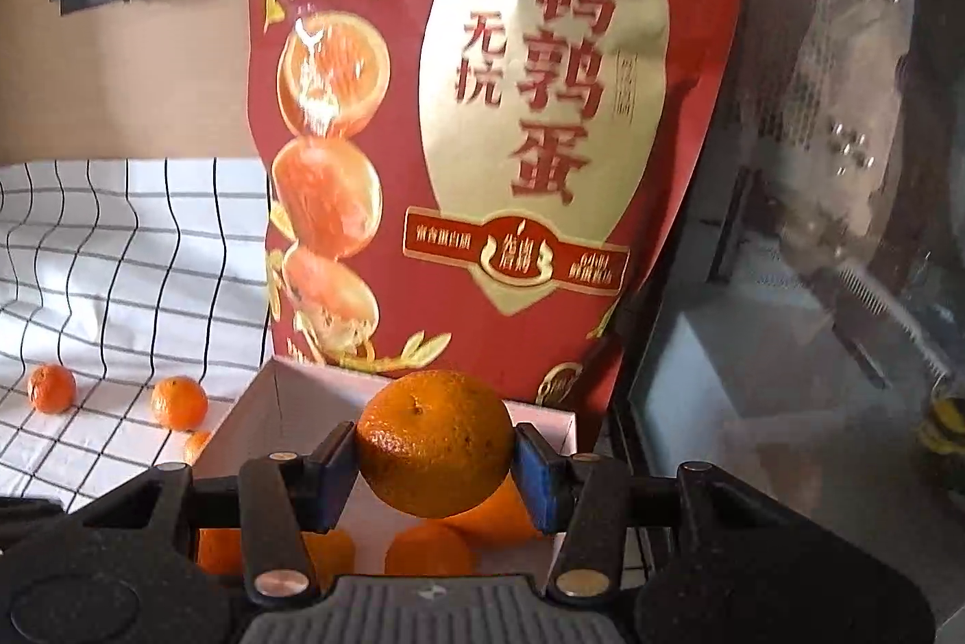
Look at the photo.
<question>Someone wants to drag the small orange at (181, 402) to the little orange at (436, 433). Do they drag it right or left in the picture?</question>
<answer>Right</answer>
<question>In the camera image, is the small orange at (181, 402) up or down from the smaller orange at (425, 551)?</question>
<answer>Up</answer>
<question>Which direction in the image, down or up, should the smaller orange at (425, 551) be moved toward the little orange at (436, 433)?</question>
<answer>Up</answer>
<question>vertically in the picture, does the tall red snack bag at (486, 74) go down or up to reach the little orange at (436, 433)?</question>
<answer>Down</answer>
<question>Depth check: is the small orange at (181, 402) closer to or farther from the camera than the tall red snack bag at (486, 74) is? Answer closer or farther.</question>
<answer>Farther</answer>
